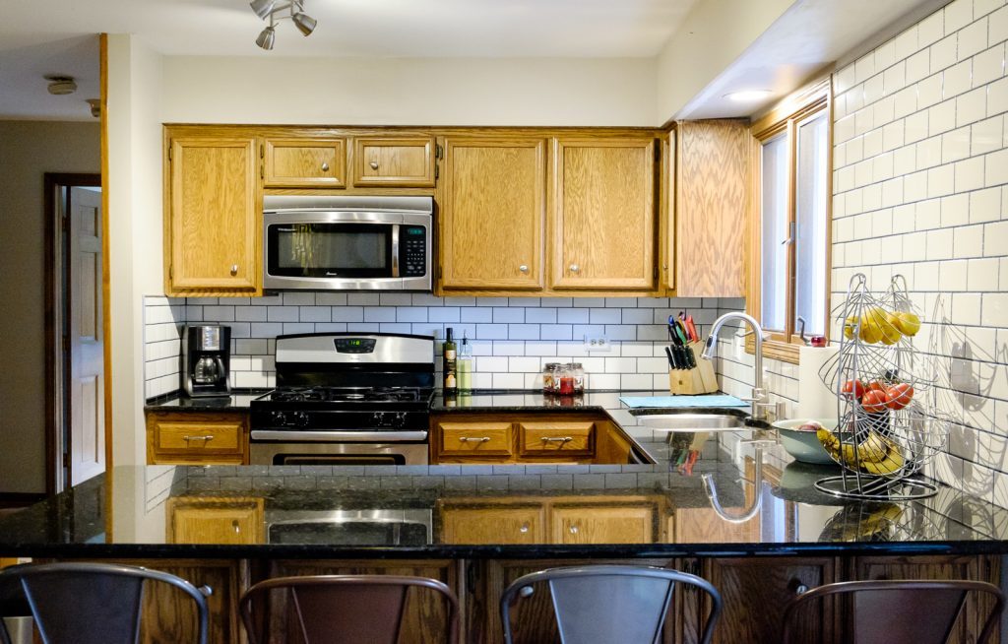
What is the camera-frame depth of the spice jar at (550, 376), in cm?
409.8
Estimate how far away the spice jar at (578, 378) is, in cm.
409.4
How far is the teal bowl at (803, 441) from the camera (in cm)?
231.2
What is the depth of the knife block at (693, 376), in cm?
384.6
